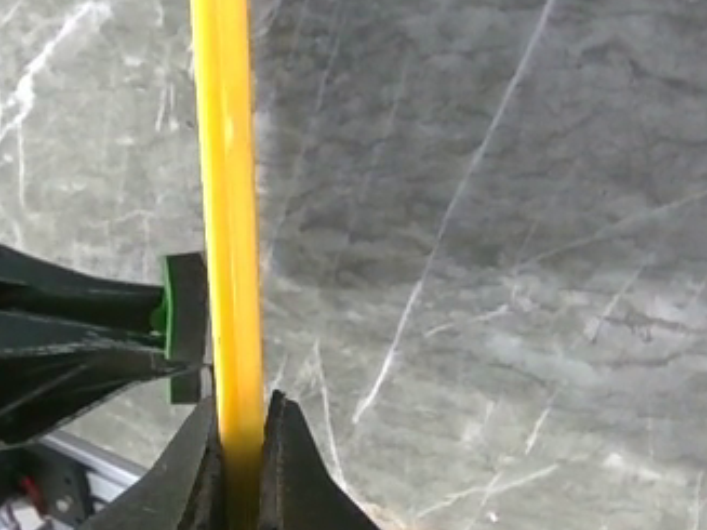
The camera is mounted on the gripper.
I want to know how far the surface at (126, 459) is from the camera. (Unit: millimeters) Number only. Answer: 587
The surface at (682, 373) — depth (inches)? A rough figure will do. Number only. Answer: 13
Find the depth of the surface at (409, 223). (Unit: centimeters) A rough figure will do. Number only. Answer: 38
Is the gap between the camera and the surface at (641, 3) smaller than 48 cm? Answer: yep
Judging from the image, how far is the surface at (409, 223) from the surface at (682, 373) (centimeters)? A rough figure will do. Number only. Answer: 13
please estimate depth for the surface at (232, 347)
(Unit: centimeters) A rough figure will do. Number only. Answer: 11
